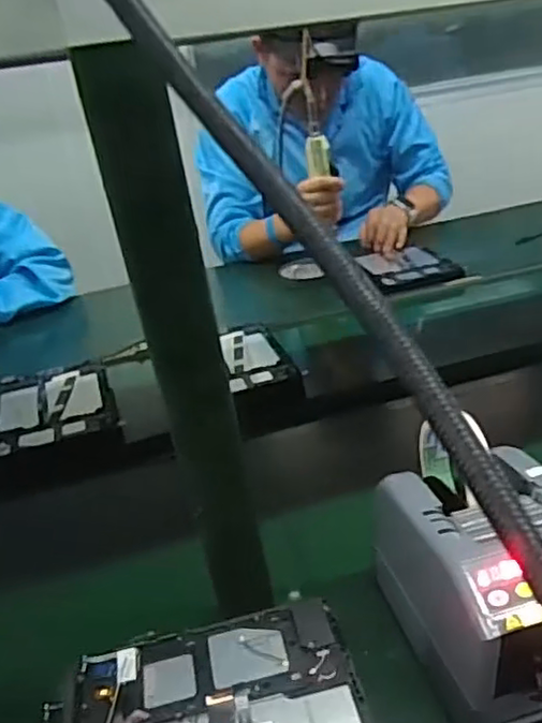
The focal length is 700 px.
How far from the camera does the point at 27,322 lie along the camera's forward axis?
1386 mm

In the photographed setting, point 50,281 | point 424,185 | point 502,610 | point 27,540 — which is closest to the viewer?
point 502,610

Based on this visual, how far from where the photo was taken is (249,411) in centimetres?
89.4

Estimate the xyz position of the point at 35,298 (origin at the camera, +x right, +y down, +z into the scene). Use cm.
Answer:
(-42.1, -10.2, 136.3)

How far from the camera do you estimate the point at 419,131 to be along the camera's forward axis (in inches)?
65.57

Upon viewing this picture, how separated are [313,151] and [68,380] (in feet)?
1.974

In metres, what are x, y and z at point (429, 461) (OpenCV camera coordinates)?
(0.121, 0.077, 0.515)

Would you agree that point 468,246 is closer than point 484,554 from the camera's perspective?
No

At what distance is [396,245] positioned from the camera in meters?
1.426

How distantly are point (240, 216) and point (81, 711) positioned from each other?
1.340 meters

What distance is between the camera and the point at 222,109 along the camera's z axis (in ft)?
5.087

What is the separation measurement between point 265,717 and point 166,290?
245 mm

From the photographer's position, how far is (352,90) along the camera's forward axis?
1.597m

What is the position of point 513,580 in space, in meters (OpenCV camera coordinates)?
(0.135, 0.121, 0.361)

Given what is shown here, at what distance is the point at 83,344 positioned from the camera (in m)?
1.497

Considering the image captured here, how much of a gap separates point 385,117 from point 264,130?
0.273 metres

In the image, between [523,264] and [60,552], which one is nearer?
[60,552]

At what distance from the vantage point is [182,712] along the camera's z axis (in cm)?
34.0

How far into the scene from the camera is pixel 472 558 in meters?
0.377

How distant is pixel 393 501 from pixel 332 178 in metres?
0.929

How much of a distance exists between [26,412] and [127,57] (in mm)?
662

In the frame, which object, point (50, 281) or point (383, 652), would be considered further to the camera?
point (50, 281)

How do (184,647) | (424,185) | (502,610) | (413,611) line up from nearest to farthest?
(502,610)
(184,647)
(413,611)
(424,185)
